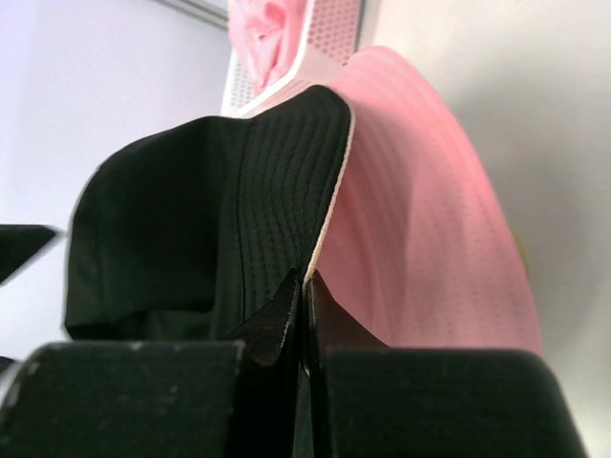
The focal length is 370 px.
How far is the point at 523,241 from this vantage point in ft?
0.941

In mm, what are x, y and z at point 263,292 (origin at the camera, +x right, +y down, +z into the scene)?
(-20, 26, 161)

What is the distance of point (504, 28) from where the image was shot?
0.332m

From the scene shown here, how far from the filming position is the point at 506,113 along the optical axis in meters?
0.317

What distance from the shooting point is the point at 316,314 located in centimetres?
9.6

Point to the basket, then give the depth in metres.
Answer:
[329, 29], 0.492 metres

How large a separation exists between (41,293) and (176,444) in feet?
2.773

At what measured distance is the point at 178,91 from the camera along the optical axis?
2.658ft

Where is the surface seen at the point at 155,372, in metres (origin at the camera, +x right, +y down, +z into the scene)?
(-0.014, 0.013, 0.033)

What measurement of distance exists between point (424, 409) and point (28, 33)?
915mm

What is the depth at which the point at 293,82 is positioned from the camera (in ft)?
1.629

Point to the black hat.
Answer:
(278,172)

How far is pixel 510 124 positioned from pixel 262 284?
268 mm

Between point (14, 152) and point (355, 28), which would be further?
point (14, 152)

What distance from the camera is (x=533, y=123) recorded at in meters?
0.295

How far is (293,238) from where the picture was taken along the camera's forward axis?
157mm

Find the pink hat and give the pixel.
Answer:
[420,239]

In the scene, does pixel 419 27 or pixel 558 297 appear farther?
pixel 419 27

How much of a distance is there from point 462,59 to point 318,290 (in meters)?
0.350
